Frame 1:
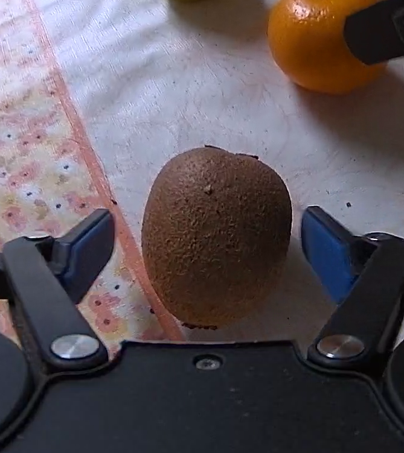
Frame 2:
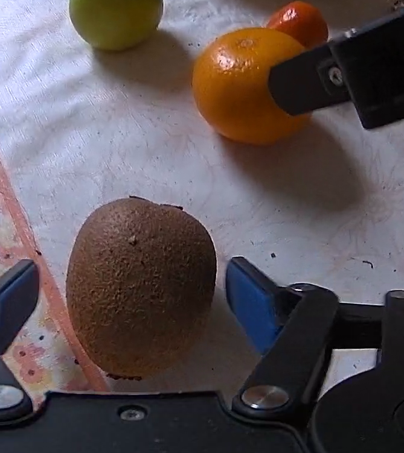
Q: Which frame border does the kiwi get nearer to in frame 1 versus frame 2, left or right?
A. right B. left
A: A
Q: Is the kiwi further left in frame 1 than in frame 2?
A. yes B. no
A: B
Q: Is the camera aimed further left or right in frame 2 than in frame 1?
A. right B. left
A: A
